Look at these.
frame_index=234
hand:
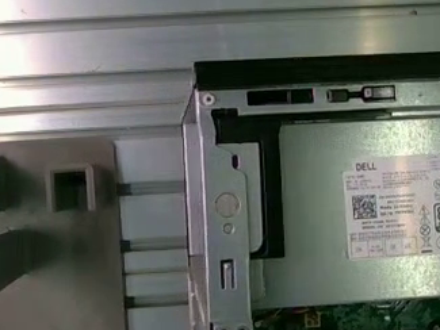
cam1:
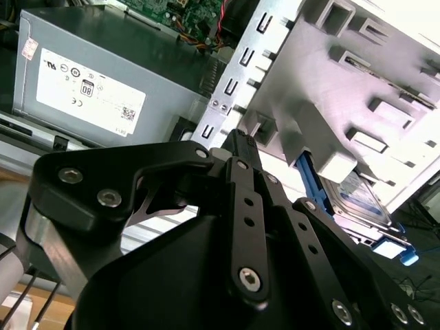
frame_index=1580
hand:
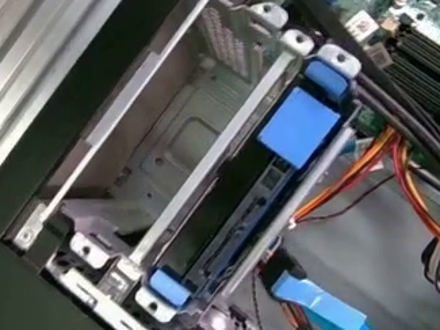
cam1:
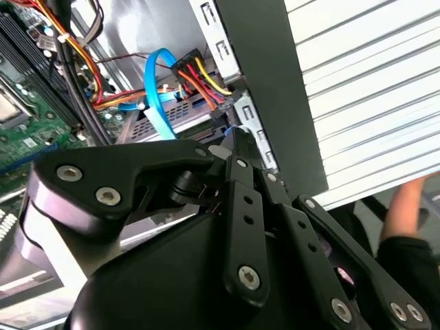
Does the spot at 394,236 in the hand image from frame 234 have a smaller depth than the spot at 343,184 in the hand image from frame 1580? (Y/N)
Y
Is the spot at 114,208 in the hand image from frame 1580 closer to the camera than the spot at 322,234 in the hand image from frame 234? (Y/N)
N
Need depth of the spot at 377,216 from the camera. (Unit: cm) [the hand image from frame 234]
About 22.9 centimetres
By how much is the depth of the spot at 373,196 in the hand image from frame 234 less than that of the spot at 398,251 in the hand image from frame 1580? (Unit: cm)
13.4 centimetres
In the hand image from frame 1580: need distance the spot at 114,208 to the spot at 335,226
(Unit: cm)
About 15.6 centimetres
